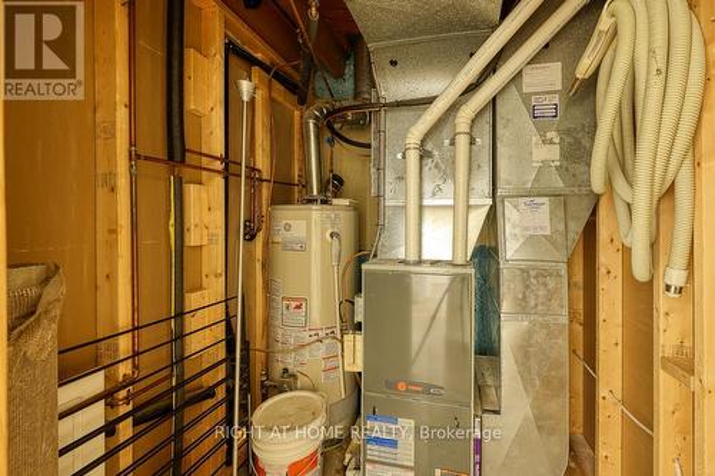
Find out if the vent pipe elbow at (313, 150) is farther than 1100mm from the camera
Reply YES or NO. YES
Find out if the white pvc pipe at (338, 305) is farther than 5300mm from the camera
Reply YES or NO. NO
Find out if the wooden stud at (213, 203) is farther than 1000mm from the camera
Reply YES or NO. YES
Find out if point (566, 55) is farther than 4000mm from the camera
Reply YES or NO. NO
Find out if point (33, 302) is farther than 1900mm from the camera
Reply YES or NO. NO
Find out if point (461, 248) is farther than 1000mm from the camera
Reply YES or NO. YES
